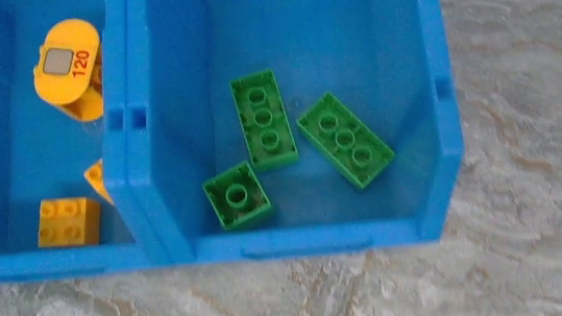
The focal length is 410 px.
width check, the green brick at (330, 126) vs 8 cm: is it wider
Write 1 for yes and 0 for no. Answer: 0
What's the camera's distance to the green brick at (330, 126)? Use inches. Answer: About 11.2 in
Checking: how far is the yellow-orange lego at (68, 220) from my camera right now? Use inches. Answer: About 10.7 in
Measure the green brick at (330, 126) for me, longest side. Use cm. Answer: About 6.4 cm
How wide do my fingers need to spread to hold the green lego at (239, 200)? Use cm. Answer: About 3.2 cm
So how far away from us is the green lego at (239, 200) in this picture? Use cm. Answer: About 25.9 cm
